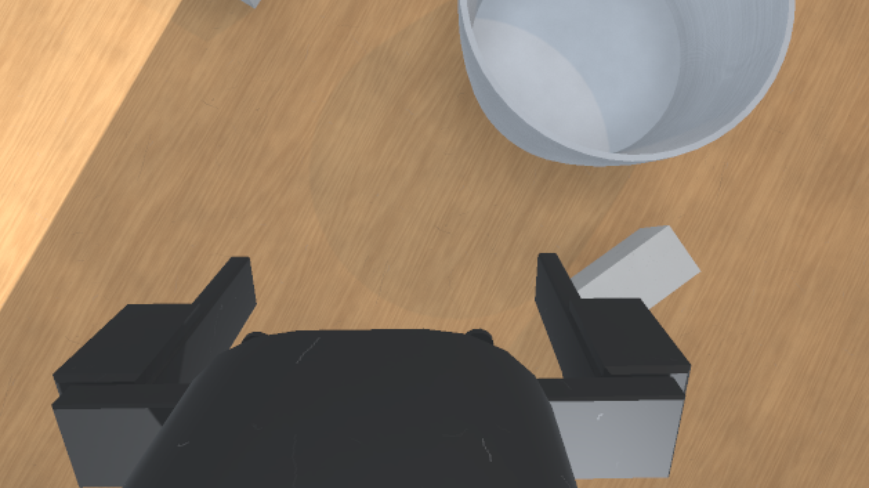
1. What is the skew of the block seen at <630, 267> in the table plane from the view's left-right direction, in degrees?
35
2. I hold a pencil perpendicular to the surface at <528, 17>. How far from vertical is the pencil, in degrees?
0
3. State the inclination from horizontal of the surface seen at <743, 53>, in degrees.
83
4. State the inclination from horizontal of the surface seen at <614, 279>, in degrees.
0
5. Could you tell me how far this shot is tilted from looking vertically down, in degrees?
4
